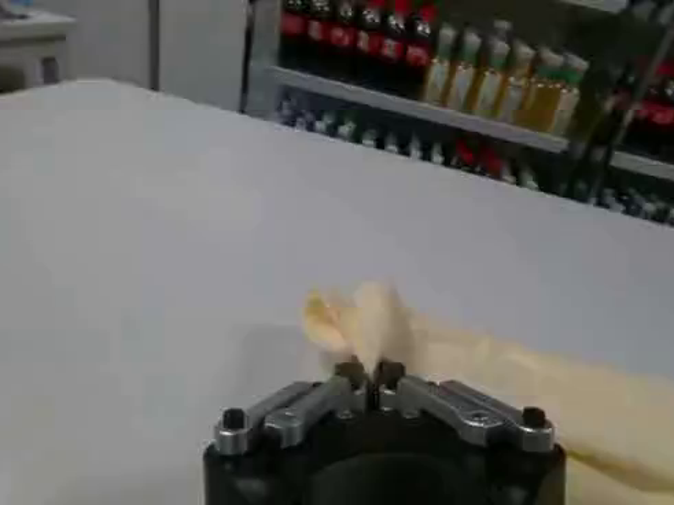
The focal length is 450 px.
the spot at pixel <39, 227> depth estimate:
32.1 centimetres.
3D distance between the spot at pixel <673, 139> and the spot at pixel <618, 106>:
26.8 centimetres.
the spot at pixel <324, 117> depth from viewpoint:
146.4 centimetres.
further back: the spot at pixel <673, 139> or the spot at pixel <566, 406>:
The spot at pixel <673, 139>.
closest between the spot at pixel <463, 299> and the spot at pixel <618, 106>:
The spot at pixel <463, 299>.
